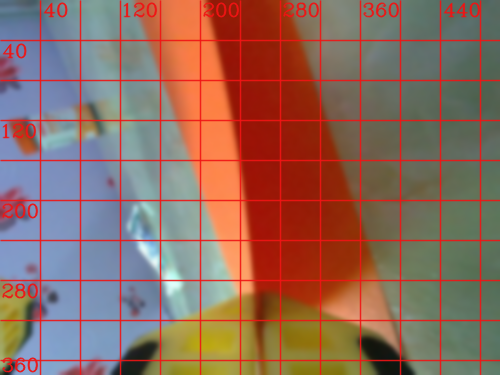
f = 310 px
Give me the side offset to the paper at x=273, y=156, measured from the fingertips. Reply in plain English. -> Roughly 0.2 inches right.
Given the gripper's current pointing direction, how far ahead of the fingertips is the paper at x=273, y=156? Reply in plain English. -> 0.6 inches forward.
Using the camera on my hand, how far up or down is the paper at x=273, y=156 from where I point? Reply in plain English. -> A correction of 1.7 inches up.
